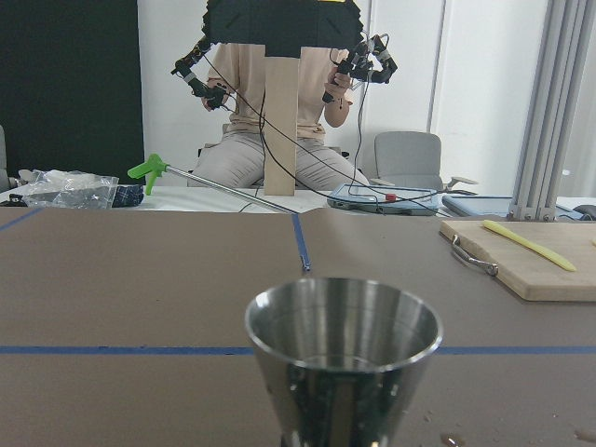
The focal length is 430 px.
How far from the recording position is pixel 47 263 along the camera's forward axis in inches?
18.74

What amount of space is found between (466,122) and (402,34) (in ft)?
2.147

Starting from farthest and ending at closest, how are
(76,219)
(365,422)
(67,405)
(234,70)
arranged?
(234,70) > (76,219) > (67,405) > (365,422)

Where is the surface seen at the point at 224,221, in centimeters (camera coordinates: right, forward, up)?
(-11.2, 66.0, 0.7)

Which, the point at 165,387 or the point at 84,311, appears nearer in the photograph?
the point at 165,387

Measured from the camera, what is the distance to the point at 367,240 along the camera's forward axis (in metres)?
0.596

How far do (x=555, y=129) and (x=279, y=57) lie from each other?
775mm

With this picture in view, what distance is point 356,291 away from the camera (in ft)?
0.806

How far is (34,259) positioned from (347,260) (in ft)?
1.166

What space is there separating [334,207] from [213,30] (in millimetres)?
587

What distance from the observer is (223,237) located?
585 mm

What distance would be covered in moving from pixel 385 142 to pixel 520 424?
7.583 ft

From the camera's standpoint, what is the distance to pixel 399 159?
251.3cm

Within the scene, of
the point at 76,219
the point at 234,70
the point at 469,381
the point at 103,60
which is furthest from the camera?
the point at 103,60

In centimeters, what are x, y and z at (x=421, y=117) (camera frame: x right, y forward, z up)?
(74.4, 262.4, 65.6)

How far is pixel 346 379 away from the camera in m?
0.169

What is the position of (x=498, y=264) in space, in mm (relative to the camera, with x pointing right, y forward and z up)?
(223, 482, -42)

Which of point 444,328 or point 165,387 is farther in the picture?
point 444,328

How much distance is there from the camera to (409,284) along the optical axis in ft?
1.503

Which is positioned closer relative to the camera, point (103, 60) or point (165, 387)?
point (165, 387)

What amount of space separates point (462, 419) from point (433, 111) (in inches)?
101.39

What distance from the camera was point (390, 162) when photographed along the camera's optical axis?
2.500 metres

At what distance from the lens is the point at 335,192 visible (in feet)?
4.113
